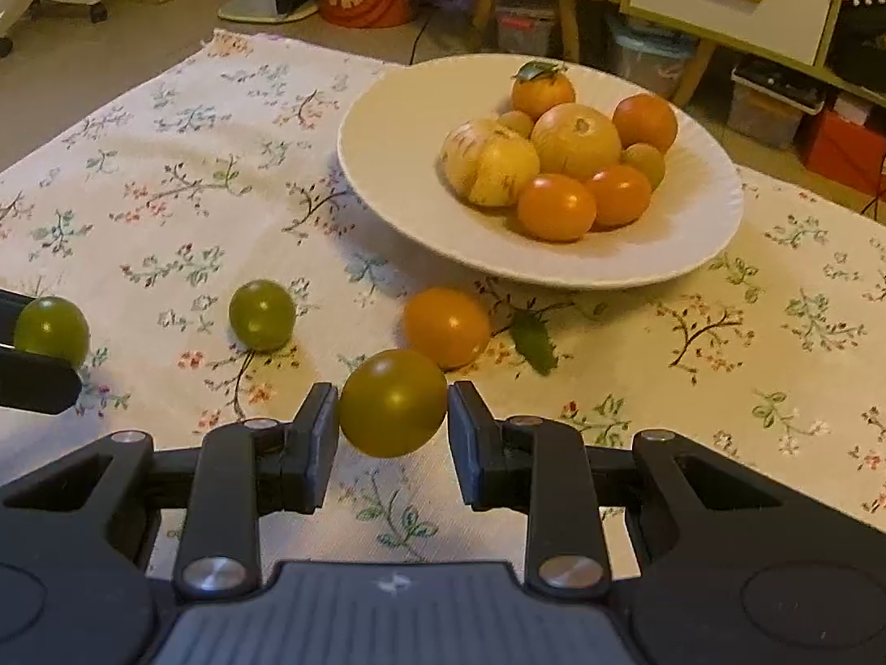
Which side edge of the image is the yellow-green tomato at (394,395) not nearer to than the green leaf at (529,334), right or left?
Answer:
right
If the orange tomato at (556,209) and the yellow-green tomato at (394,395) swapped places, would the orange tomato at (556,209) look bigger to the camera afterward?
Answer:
yes
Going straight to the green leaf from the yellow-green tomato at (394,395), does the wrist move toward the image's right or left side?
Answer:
right
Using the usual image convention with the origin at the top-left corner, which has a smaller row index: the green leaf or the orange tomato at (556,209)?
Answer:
the orange tomato
